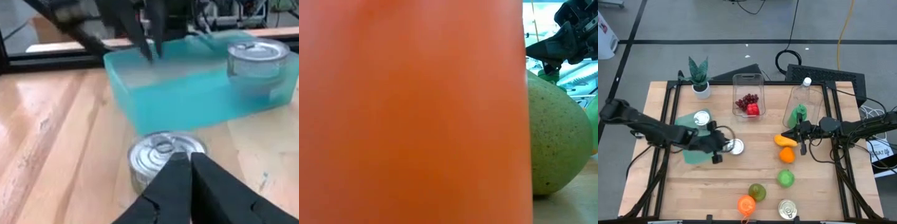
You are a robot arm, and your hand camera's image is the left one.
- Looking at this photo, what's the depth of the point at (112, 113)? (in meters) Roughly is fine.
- 0.52 meters
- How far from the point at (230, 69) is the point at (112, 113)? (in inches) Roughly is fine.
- 7 inches
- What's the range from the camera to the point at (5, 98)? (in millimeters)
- 602 millimeters
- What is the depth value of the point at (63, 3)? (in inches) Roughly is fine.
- 14 inches
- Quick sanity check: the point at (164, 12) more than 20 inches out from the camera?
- Nope
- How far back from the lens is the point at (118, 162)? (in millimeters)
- 414 millimeters
